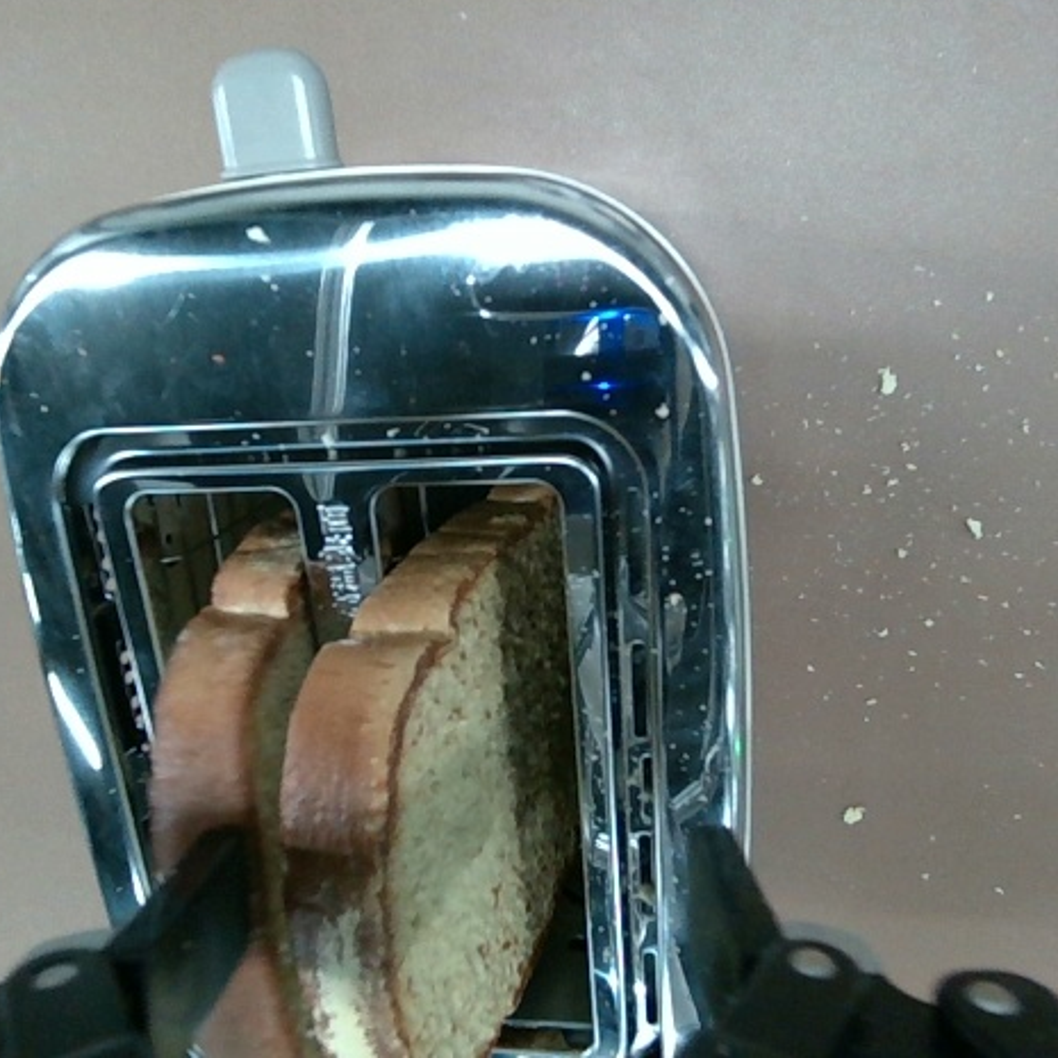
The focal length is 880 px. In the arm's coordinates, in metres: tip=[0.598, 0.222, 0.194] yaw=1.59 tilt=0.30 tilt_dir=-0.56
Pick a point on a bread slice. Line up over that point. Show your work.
Bread slice: at (428, 797)
Going straight down, the gripper lands at: (472, 845)
Offset right in the picture: about -0.005 m
Offset up in the picture: about 0.017 m
Picture right, in the arm's axes = (cos(yaw), sin(yaw)) = (cos(1.59), sin(1.59)) = (-0.019, 1.000)
Picture up, in the arm's axes = (-sin(yaw), cos(yaw)) = (-1.000, -0.019)
Move = offset right * picture right + offset up * picture up = -0.005 * (-0.019, 1.000) + 0.017 * (-1.000, -0.019) = (-0.017, -0.005) m
Target = tip + move = (0.598, 0.222) + (-0.017, -0.005) = (0.581, 0.217) m
Length of the move = sqrt((-0.017)^2 + (-0.005)^2) = 0.018 m
Lined up before moving (within 0.02 m)? 0.018 < 0.02, so yes
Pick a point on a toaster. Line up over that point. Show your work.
Toaster: at (317, 342)
Going straight down, the gripper lands at: (472, 845)
Offset right in the picture: about -0.029 m
Offset up in the picture: about 0.092 m
Picture right, in the arm's axes = (cos(yaw), sin(yaw)) = (cos(1.59), sin(1.59)) = (-0.019, 1.000)
Picture up, in the arm's axes = (-sin(yaw), cos(yaw)) = (-1.000, -0.019)
Move = offset right * picture right + offset up * picture up = -0.029 * (-0.019, 1.000) + 0.092 * (-1.000, -0.019) = (-0.091, -0.031) m
Target = tip + move = (0.598, 0.222) + (-0.091, -0.031) = (0.507, 0.191) m
Length of the move = sqrt((-0.091)^2 + (-0.031)^2) = 0.096 m
Lined up before moving (within 0.02 m)? 0.096 >= 0.02, so no
